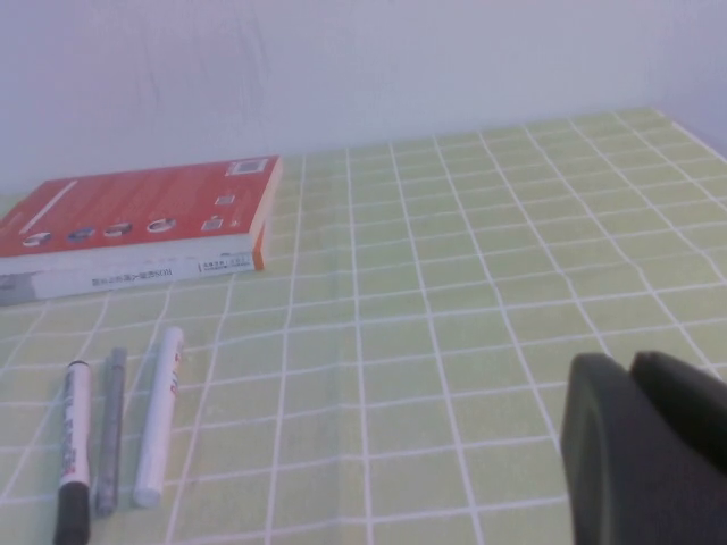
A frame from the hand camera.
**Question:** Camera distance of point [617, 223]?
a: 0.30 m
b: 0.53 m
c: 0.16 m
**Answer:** b

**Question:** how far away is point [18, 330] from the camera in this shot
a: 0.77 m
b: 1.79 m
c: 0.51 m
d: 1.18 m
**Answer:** c

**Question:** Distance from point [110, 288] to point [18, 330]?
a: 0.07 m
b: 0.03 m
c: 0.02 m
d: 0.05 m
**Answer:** a

